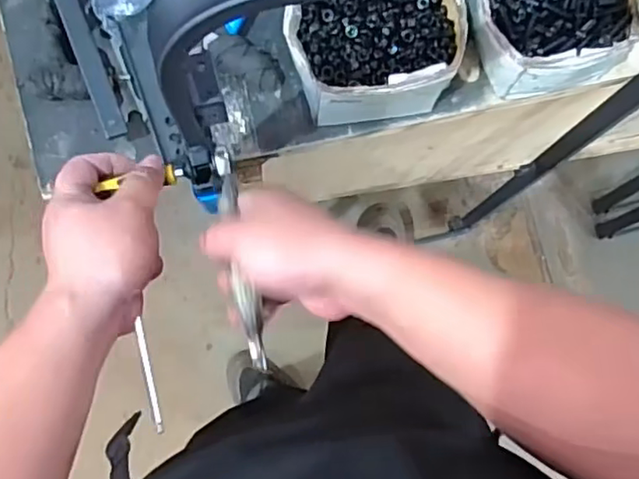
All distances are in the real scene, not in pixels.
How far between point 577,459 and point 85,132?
520 mm

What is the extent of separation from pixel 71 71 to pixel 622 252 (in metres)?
1.291

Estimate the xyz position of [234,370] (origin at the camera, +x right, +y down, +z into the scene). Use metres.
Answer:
(-0.180, 0.280, 1.315)

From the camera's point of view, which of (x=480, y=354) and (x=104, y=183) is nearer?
(x=480, y=354)

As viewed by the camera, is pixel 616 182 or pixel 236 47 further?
pixel 616 182

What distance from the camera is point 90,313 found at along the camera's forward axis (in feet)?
1.268

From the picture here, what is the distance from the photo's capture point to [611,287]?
1.422m

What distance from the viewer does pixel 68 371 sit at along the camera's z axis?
374 mm

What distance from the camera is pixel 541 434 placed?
1.127ft

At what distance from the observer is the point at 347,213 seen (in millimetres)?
1429

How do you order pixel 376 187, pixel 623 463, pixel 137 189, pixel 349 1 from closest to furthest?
pixel 623 463 < pixel 137 189 < pixel 349 1 < pixel 376 187

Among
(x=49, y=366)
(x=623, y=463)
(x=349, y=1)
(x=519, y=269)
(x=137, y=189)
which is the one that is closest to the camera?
(x=623, y=463)

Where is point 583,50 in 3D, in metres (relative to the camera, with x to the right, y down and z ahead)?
(0.259, -0.186, 0.580)

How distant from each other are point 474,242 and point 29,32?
1047mm

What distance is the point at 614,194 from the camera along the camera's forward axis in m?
1.393

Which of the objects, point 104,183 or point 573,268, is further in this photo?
point 573,268

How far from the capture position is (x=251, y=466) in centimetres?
33.4

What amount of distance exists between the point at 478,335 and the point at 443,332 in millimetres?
21

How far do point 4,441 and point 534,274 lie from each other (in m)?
1.284

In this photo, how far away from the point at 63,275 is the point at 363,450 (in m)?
0.217

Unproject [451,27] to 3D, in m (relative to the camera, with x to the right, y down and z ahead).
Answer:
(0.130, -0.209, 0.591)

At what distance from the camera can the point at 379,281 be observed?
1.202 ft

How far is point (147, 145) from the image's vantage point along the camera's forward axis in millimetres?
608
